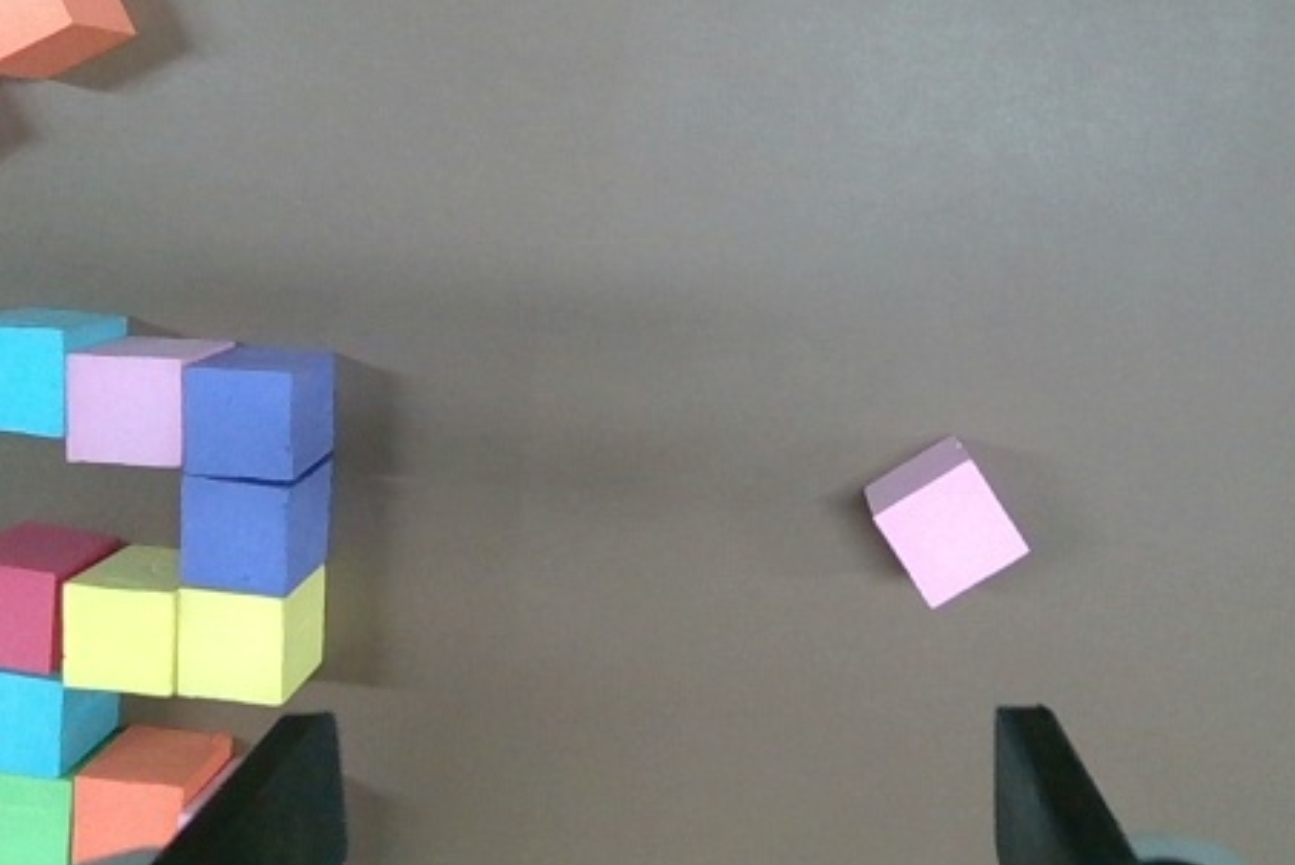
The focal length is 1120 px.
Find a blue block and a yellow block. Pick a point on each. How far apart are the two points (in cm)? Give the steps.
Blue block: pixel (21, 722), depth ≈ 60.7 cm
Yellow block: pixel (242, 645), depth ≈ 59.7 cm
Gap across the image ≈ 13.6 cm
Depth gap = 60.7 - 59.7 = 1.0 cm
Straight-line distance = √(gap across the image² + depth gap²) = √(13.6² + 1.0²) = 13.6 cm
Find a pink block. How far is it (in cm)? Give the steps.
Pixel: (940, 512)
Edge pixels: (908, 464), (981, 581)
Apparent size = √((981 - 908)² + (581 - 464)²) = 138 px
Physical size ≈ 7.2 cm
Depth = focal length · physical size / apparent size = 1120 · 7.2 / 138 = 58.4 cm
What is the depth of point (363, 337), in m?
0.635
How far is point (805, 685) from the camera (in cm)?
65.3
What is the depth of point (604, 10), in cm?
60.7
